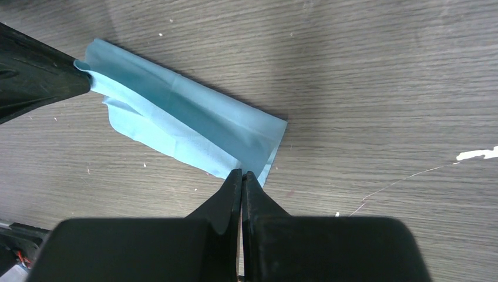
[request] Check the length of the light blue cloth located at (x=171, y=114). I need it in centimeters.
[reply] The object referred to as the light blue cloth located at (x=171, y=114) is roughly 12.5 cm long.
